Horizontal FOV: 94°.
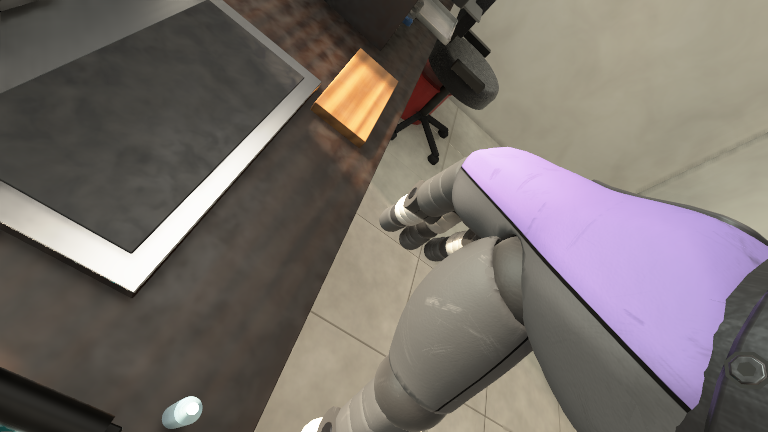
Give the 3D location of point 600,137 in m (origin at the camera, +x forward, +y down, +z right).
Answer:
(3.095, -0.678, 1.871)

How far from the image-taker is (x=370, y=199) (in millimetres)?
2012

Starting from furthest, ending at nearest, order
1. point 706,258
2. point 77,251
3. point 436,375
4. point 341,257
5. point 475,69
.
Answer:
point 475,69 > point 341,257 > point 77,251 > point 436,375 > point 706,258

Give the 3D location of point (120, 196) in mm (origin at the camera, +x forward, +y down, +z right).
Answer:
(431, -23, -317)

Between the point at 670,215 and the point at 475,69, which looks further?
the point at 475,69

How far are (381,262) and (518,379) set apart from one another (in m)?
1.063

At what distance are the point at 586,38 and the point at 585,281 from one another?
322.2cm

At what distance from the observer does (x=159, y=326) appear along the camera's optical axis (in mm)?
417

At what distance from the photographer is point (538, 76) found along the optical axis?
288.9cm

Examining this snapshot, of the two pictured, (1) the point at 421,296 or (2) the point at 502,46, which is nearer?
(1) the point at 421,296

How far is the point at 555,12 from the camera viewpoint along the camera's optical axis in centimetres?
256.3

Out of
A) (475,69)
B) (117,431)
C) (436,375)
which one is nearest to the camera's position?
(436,375)

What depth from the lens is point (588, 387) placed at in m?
0.057

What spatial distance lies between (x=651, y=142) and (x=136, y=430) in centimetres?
373.4

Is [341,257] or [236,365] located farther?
[341,257]

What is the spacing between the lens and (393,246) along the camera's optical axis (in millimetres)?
1947

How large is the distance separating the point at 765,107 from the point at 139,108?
3839 millimetres

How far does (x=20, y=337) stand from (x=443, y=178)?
447 millimetres

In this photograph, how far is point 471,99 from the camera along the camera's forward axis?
2.144 meters

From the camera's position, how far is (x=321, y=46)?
0.871 metres

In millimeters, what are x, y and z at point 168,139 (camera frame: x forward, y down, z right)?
(500, -107, -301)

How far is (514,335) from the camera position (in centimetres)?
7.8

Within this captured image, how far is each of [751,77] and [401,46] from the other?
2922 millimetres
